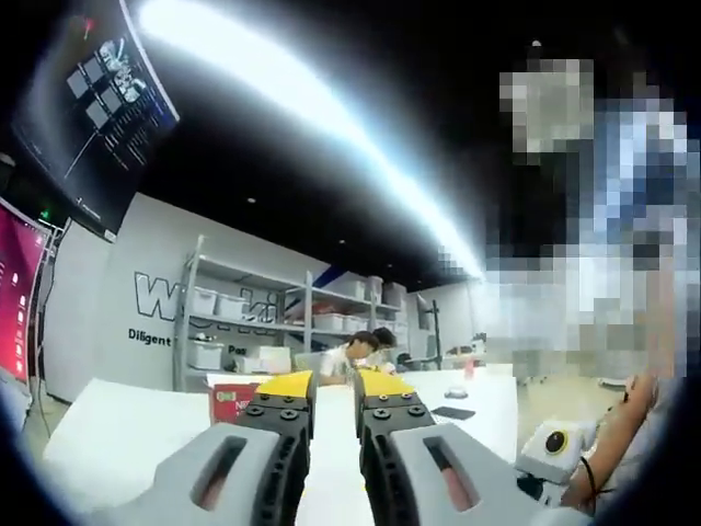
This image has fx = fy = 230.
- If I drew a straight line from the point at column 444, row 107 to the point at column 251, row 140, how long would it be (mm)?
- 1734 mm
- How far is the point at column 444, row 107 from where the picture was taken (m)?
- 1.482 m
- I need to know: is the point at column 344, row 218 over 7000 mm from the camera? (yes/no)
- no
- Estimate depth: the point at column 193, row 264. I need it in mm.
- 1838 mm
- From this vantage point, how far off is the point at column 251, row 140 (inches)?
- 70.3 in
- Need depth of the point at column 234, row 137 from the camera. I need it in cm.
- 171.0 cm
